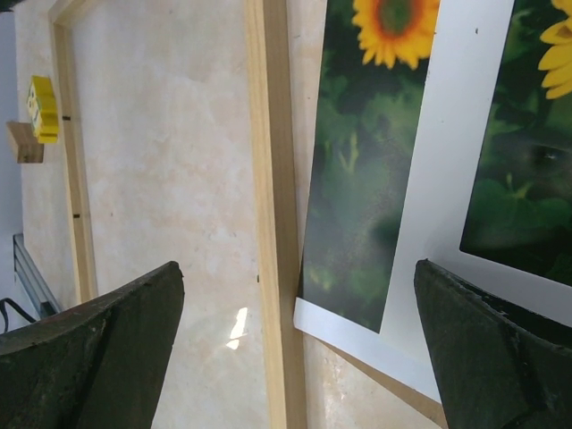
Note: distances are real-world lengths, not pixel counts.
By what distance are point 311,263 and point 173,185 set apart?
14.3 centimetres

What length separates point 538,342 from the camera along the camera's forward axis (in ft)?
0.23

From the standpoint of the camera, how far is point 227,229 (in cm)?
24.5

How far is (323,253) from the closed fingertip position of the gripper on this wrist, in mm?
39

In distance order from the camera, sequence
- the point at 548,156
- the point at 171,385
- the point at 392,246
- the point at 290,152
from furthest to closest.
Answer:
the point at 171,385, the point at 290,152, the point at 392,246, the point at 548,156

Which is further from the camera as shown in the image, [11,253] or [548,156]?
[11,253]

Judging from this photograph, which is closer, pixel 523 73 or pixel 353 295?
pixel 523 73

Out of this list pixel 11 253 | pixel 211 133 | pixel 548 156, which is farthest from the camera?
pixel 11 253

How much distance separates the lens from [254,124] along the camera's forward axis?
0.20 meters

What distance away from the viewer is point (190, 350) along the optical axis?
0.971ft

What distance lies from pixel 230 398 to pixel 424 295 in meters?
0.18

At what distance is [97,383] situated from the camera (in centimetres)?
8.9

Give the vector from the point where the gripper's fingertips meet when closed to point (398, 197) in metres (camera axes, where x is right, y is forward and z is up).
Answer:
(0.040, 0.005, 0.029)

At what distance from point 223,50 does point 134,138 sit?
0.14 metres

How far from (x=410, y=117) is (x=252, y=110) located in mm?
84

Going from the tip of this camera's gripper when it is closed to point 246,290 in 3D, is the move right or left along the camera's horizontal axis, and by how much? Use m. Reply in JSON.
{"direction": "left", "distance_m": 0.029}

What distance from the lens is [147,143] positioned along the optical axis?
31.2cm

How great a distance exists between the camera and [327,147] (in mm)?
178

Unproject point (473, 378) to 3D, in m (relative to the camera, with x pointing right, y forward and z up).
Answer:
(0.049, 0.097, -0.043)

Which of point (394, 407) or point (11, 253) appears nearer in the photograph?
point (394, 407)

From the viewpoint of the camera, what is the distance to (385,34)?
15.0 centimetres

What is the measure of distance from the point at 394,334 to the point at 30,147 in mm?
538

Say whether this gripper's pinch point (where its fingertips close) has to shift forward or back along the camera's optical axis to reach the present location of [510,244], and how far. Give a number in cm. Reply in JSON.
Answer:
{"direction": "back", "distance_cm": 2.4}

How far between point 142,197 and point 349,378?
22.9 centimetres

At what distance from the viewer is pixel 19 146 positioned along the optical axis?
0.51 m

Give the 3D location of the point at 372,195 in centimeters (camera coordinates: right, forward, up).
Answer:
(3.7, 16.3, 0.8)

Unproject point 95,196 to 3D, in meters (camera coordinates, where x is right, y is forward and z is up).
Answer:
(-0.196, 0.411, 0.019)
